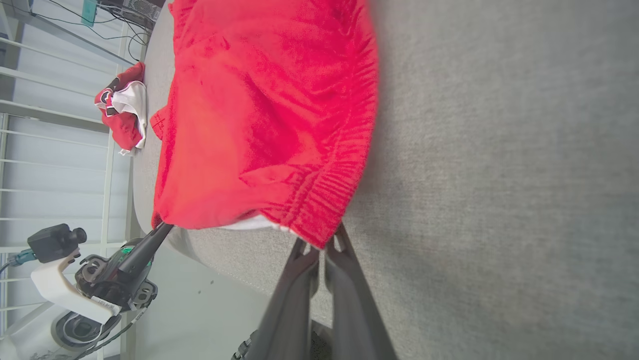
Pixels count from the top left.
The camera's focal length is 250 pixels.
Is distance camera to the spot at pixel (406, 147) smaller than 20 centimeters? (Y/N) Y
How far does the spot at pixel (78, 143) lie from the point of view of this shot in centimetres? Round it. 141 centimeters
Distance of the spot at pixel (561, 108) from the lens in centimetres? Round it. 6 centimeters
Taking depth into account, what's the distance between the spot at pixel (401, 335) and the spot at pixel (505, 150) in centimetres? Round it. 8 centimeters
